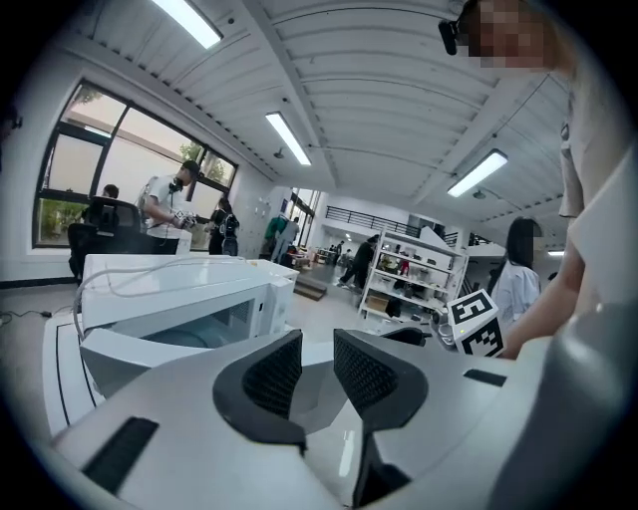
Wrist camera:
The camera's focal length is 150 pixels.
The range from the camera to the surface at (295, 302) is 291 cm.
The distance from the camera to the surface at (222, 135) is 213 cm.
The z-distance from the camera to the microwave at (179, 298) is 18 cm.
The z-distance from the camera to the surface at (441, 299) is 295 cm.
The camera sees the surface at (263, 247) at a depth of 445 cm.
